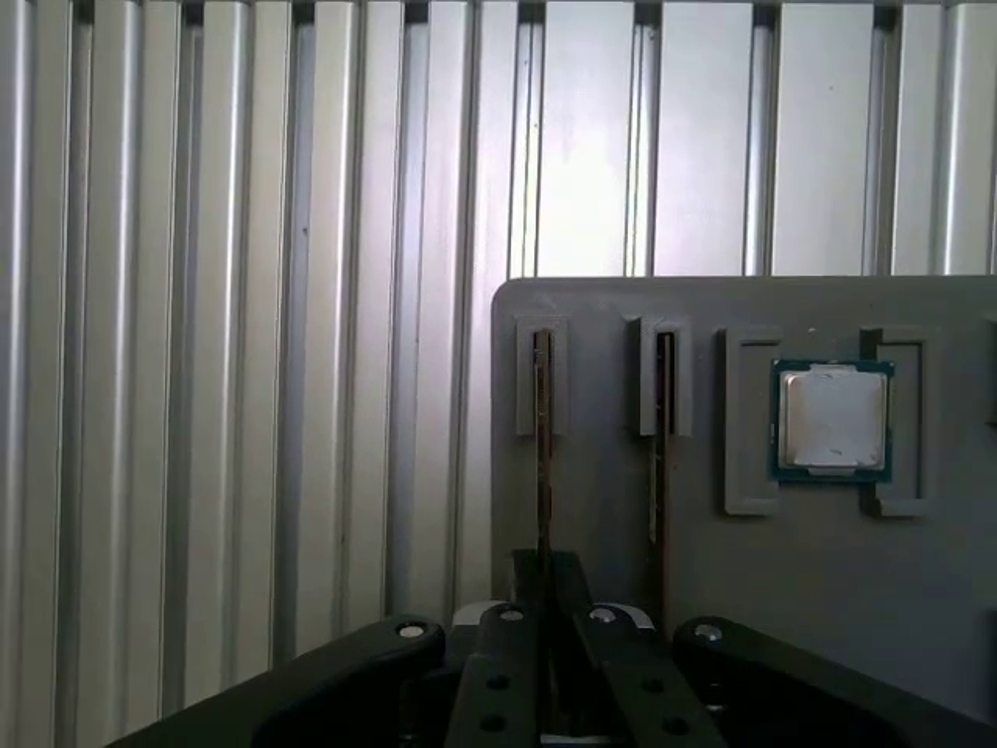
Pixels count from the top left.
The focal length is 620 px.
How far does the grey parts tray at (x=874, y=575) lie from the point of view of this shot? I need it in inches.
about 7.7 in
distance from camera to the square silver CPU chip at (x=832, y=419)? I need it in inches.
about 7.3 in
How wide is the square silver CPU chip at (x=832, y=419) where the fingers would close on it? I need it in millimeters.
about 34 mm
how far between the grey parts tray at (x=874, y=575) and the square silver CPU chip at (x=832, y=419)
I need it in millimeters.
about 56 mm
